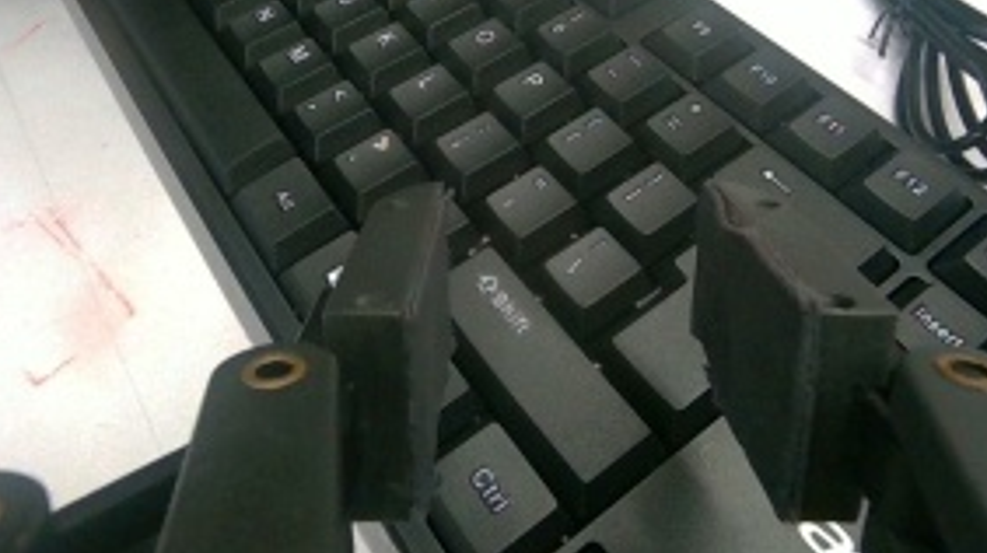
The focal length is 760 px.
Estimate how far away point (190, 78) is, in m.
0.180
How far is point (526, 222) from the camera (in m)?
0.146
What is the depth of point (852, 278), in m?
0.076
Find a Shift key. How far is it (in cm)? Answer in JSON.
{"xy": [575, 428], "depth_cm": 12.3}
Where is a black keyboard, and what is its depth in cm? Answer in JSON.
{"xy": [379, 26], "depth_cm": 18.7}
